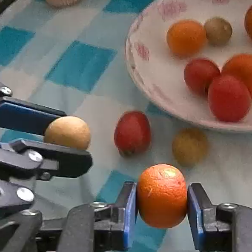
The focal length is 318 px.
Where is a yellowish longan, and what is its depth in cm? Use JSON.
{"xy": [190, 147], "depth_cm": 21.5}
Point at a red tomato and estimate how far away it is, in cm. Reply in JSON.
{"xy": [131, 133], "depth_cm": 22.0}
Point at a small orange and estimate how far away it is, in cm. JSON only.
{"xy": [161, 196], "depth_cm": 13.2}
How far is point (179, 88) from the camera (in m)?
0.26
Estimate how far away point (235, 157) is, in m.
0.23
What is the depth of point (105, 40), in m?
0.32
